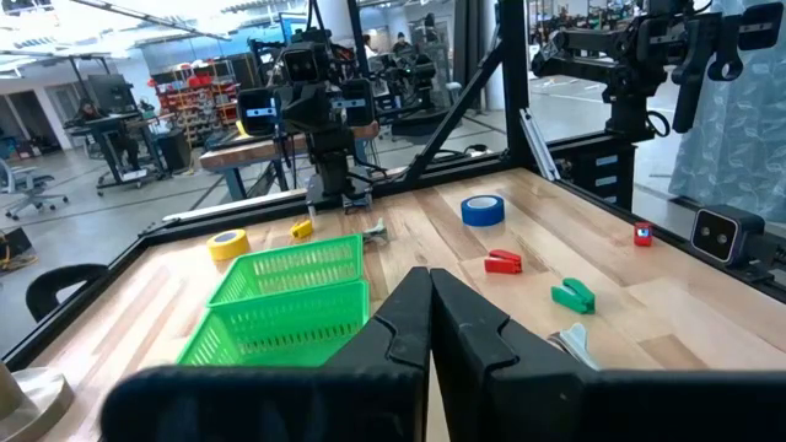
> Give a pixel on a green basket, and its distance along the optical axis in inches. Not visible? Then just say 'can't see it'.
<295, 295>, 15 inches
